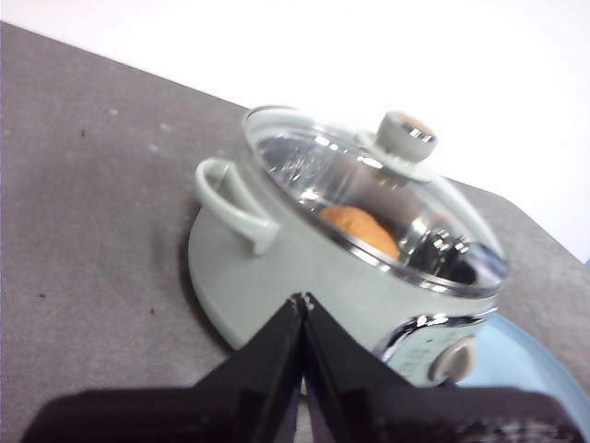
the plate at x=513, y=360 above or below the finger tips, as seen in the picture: below
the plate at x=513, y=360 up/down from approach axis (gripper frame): 0.243 m down
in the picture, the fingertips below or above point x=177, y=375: above
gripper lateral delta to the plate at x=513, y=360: 0.240 m right
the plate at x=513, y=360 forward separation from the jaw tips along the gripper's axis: 0.278 m
